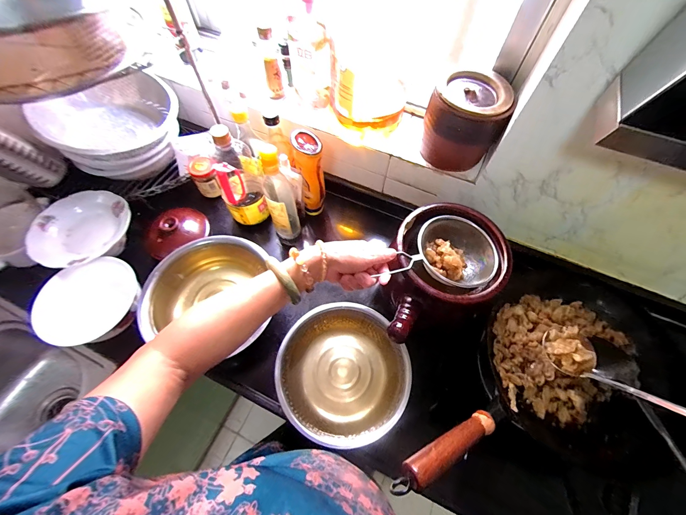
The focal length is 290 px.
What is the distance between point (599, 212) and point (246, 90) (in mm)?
815

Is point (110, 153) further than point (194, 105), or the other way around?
point (194, 105)

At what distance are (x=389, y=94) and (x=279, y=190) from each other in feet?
1.009

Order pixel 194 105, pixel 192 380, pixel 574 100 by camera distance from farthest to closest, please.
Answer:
1. pixel 194 105
2. pixel 574 100
3. pixel 192 380

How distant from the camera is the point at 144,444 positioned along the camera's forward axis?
0.856 feet

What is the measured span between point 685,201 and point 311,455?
0.695 m

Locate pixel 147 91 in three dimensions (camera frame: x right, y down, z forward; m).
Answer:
(-0.490, -0.416, 0.736)

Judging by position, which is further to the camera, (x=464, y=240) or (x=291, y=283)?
(x=464, y=240)

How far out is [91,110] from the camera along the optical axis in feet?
2.418

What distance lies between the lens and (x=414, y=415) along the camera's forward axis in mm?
702

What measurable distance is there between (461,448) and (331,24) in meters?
0.720

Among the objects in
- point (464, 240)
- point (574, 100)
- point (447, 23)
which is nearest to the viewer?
point (574, 100)

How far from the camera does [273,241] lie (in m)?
0.763

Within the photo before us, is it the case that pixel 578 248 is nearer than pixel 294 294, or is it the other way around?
pixel 294 294

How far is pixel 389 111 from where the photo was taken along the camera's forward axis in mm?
605

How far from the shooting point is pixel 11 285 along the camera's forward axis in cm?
77.9

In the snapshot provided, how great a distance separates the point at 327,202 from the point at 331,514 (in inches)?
25.60

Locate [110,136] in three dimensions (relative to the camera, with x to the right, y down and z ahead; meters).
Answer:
(-0.571, -0.296, 0.723)

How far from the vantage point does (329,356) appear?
602 mm

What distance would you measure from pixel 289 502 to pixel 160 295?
50.9cm

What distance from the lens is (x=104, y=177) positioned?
2.487ft

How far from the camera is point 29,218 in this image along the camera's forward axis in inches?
26.54

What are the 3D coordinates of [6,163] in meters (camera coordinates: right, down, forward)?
(-0.751, -0.211, 0.658)
